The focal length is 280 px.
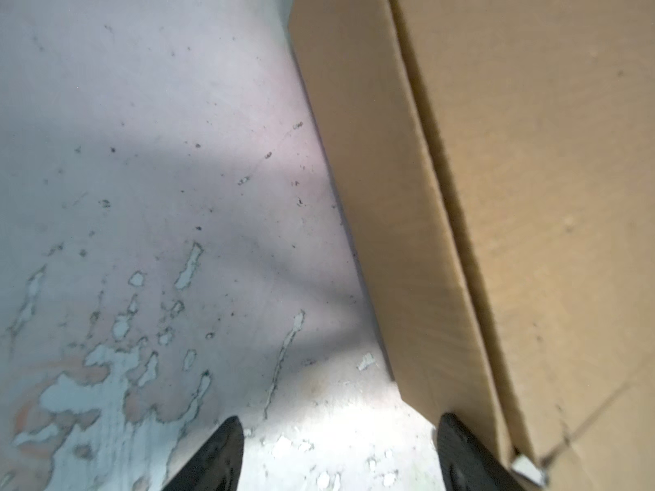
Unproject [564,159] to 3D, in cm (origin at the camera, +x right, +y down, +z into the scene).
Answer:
(7.4, -2.5, 8.5)

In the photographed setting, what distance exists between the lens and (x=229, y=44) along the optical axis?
111mm

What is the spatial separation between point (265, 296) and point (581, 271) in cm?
10.8

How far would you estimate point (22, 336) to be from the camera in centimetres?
8.8

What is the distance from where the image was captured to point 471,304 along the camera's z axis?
0.231ft

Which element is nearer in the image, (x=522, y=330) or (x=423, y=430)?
(x=522, y=330)

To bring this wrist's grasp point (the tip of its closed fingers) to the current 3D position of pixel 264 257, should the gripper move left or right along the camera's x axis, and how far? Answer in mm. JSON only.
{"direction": "left", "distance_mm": 28}

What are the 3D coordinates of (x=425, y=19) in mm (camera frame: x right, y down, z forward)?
(25, -53, 73)

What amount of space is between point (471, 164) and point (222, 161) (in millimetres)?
86

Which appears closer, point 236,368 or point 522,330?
point 522,330

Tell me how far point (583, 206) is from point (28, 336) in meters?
0.180

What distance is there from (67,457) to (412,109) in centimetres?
14.5

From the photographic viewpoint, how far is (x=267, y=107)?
0.373ft

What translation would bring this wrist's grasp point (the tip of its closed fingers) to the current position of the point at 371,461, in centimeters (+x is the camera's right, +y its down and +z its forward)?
(1.8, 3.7, 3.2)

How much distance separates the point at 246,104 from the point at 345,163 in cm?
4.4

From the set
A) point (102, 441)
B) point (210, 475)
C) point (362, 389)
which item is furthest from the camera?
point (362, 389)

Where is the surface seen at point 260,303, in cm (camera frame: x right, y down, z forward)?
(-2.7, 2.2, 10.9)

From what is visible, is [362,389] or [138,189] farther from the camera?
[362,389]

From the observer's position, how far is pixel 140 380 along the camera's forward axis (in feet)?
0.315

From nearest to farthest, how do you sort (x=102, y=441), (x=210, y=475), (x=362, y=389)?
(x=210, y=475)
(x=102, y=441)
(x=362, y=389)

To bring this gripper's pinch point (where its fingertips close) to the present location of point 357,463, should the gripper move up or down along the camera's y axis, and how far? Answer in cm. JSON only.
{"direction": "down", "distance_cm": 3.5}

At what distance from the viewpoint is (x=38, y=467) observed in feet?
0.284

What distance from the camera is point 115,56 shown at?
0.327 feet

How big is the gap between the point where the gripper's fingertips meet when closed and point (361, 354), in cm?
3.6

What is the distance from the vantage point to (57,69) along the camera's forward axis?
9.5 cm

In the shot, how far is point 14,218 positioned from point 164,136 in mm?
49

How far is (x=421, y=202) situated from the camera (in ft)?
0.248
